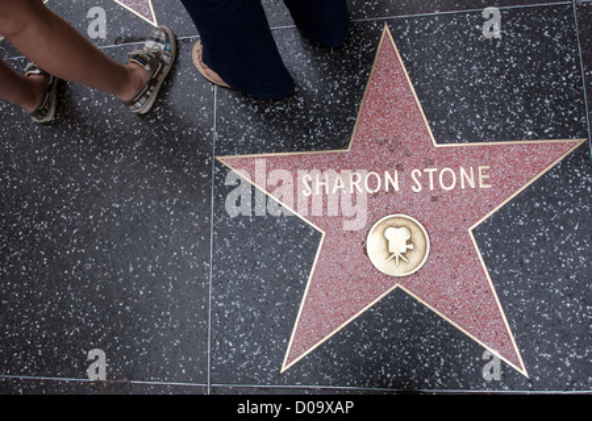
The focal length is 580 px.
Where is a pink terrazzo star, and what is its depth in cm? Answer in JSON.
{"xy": [417, 196], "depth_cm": 139.8}
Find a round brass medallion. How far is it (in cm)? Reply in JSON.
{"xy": [397, 245], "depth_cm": 137.9}
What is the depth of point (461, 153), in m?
1.403
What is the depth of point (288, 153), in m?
1.446
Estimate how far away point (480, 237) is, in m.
1.376
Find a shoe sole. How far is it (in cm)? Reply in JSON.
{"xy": [163, 75], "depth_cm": 151.0}
